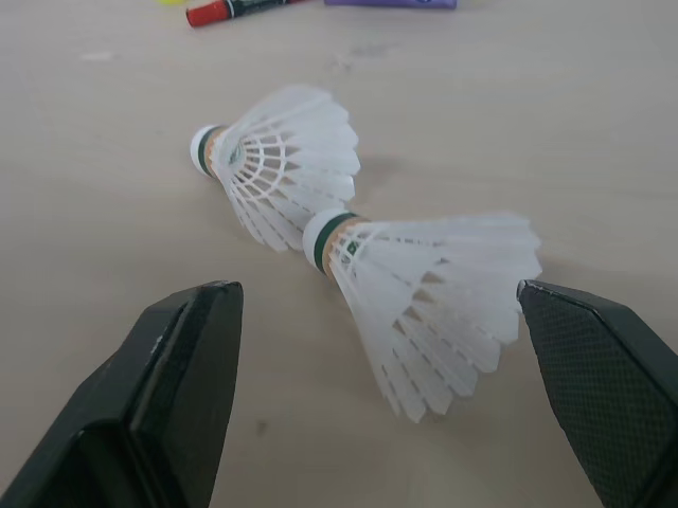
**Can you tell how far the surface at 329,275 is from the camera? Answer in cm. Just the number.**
13.9

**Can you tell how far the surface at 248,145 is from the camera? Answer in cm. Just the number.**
17.4

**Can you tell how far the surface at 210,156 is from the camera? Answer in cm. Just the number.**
18.7

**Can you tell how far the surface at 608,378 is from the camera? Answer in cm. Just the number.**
6.8

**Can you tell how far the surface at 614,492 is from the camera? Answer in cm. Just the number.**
6.7

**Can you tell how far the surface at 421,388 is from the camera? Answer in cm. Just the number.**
11.2

